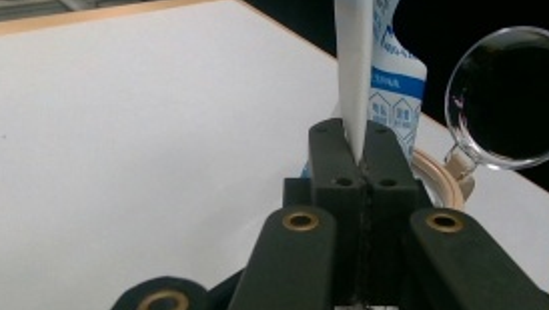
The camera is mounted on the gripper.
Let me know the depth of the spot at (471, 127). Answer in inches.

Close to 10 in.

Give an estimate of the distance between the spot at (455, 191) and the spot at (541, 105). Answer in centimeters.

I'd say 7 cm.

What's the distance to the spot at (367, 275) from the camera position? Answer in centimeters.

9 cm.

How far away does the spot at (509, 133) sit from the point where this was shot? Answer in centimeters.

24 cm, roughly.

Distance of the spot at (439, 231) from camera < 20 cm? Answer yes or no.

Yes

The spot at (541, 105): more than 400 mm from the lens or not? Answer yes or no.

No

